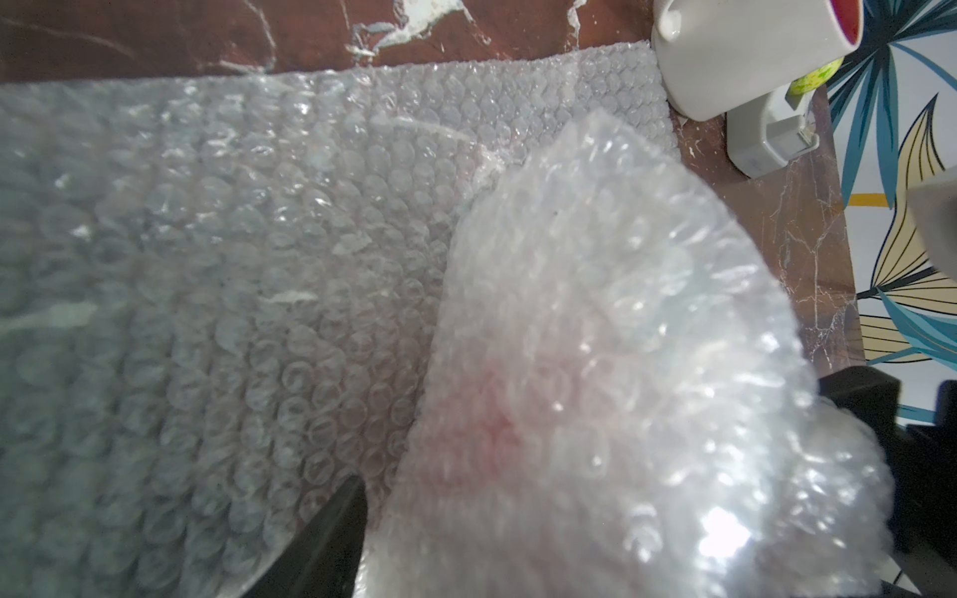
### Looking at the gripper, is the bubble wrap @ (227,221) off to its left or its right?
left

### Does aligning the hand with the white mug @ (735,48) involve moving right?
yep

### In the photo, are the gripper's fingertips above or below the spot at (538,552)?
above

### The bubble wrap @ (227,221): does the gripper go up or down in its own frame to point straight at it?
up

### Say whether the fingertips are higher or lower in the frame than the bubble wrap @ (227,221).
lower

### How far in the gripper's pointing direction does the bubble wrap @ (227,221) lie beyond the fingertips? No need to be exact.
4 cm

